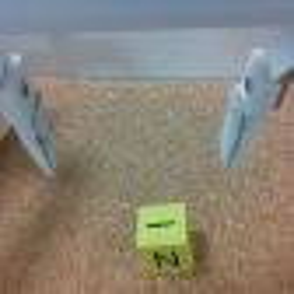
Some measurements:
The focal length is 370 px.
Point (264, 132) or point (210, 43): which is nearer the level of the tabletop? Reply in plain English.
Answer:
Point (264, 132) is lower.
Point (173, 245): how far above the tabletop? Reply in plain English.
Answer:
Its height is 0.033 metres.
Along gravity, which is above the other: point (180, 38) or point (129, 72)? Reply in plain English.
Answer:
Point (180, 38) is higher.
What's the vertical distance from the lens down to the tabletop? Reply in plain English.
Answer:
The camera is at 0.243 metres.
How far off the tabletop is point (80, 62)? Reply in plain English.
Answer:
Its height is 0.016 metres.
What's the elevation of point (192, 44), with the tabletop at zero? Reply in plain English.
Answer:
It's 0.032 metres up.
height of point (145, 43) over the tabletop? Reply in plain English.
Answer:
Its height is 0.037 metres.
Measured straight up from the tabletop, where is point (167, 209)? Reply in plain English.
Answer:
Its height is 0.036 metres.
